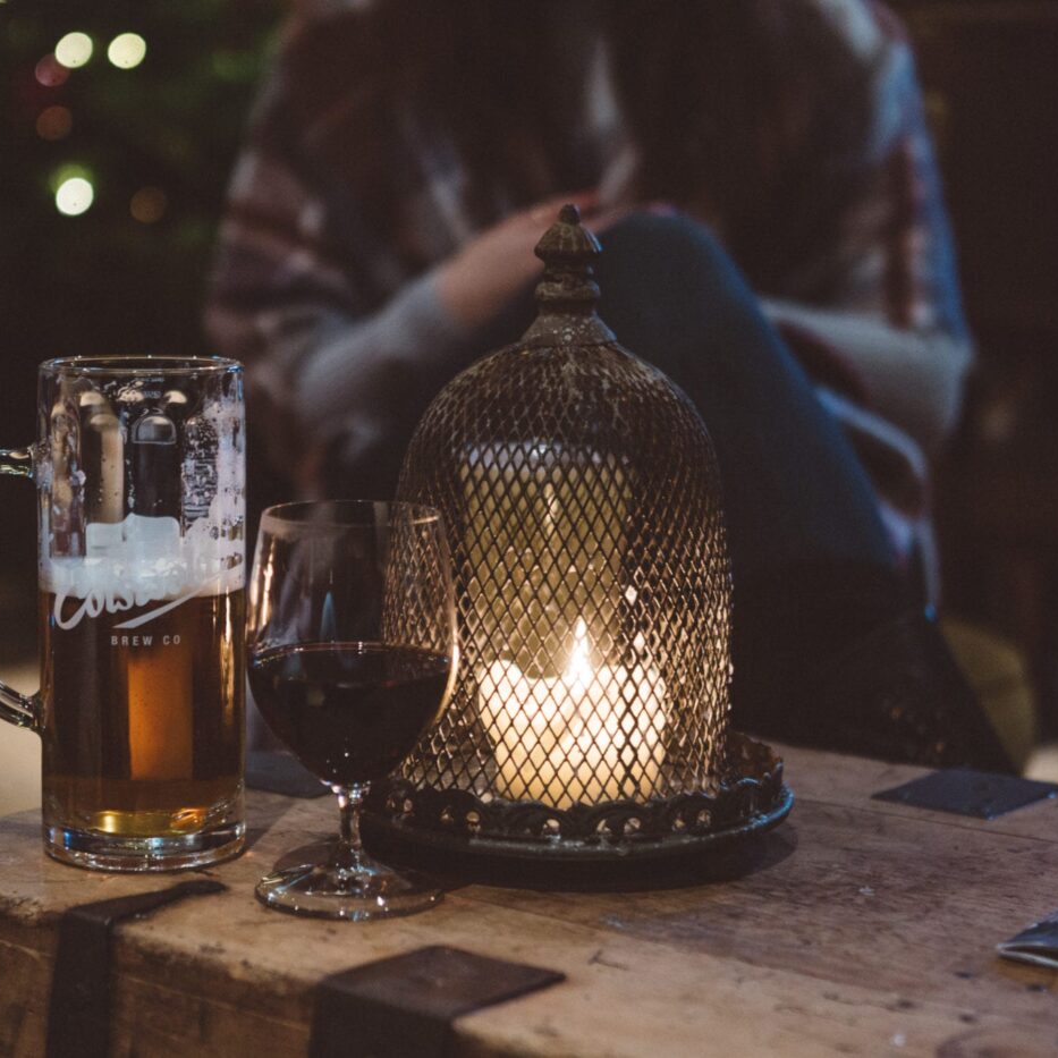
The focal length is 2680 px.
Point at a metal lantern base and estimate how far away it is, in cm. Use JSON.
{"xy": [586, 831], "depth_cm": 103.0}
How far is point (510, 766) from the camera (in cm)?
105.9
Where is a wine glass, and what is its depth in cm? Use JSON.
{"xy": [349, 676], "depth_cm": 97.4}
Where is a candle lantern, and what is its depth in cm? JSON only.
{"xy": [575, 612], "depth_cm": 105.4}
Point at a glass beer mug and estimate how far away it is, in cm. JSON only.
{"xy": [124, 606], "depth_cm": 101.7}
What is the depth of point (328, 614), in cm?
98.2
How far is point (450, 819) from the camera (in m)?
1.047
